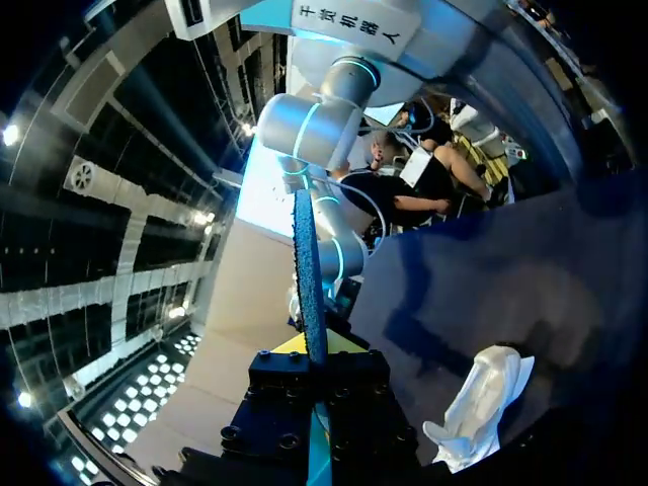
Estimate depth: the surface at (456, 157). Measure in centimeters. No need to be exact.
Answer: 102 cm
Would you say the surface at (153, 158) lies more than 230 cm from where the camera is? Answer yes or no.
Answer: yes
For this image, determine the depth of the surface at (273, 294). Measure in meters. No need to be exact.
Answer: 2.41 m
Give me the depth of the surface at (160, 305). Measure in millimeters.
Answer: 5562 mm
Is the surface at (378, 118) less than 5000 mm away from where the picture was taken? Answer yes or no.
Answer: yes
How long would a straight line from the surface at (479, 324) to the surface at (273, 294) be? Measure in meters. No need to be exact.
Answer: 2.29 m
